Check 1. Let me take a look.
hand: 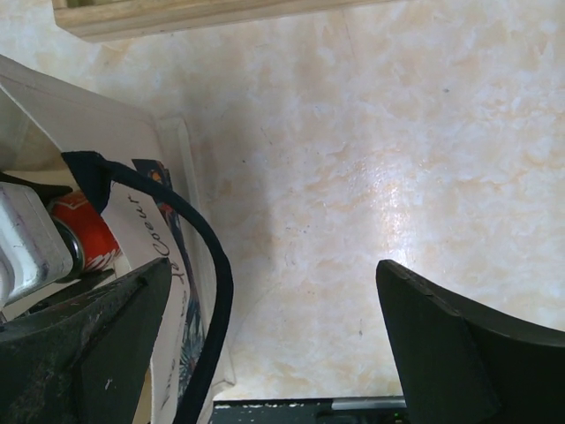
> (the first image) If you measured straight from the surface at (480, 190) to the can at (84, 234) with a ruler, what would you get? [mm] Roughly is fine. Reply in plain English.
Straight-line distance, the surface at (480, 190) to the can at (84, 234): 387 millimeters.
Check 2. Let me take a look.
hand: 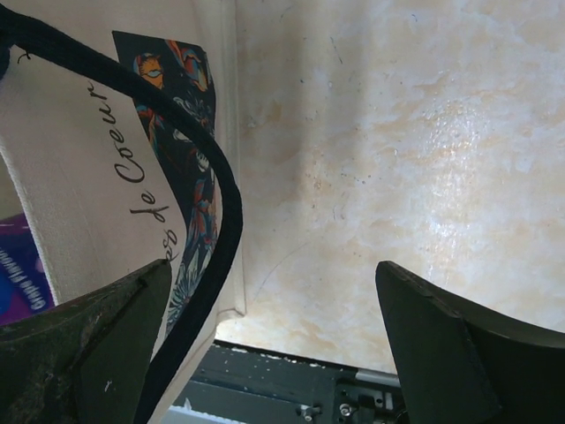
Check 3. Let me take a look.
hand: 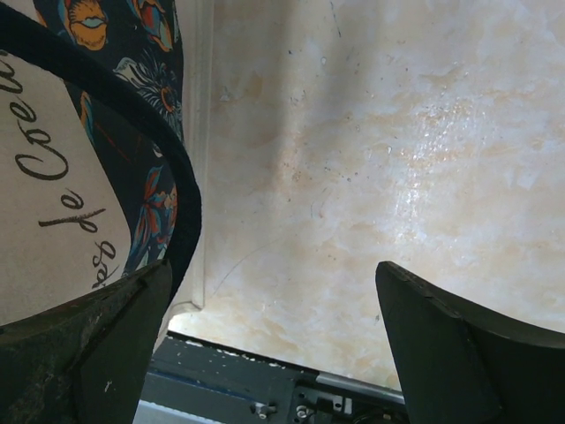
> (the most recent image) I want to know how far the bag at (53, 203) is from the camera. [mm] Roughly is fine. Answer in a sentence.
From the lens, the bag at (53, 203) is about 121 millimeters away.
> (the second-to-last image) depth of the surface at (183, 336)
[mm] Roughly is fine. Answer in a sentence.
The distance from the camera to the surface at (183, 336) is 207 millimeters.
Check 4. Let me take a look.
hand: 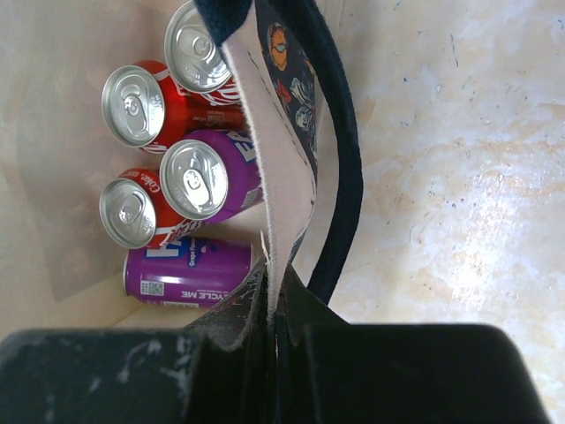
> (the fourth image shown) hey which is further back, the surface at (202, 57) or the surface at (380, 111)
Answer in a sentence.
Seen from the camera, of the surface at (202, 57) and the surface at (380, 111) the further one is the surface at (380, 111).
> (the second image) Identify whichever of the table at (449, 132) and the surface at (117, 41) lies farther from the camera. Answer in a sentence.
Checking the table at (449, 132) against the surface at (117, 41), the farther from the camera turns out to be the table at (449, 132).
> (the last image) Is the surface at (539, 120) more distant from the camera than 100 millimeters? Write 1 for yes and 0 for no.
1
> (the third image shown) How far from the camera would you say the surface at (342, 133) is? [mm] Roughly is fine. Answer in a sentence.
The estimated depth of the surface at (342, 133) from the camera is 272 millimeters.
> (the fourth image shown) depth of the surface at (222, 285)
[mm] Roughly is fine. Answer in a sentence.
The estimated depth of the surface at (222, 285) from the camera is 297 millimeters.
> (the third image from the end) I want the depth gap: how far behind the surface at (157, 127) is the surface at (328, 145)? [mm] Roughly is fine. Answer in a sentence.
The distance from the camera to the surface at (328, 145) exceeds that to the surface at (157, 127) by 108 millimeters.
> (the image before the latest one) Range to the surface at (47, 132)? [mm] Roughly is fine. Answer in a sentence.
The distance from the camera to the surface at (47, 132) is 126 millimeters.
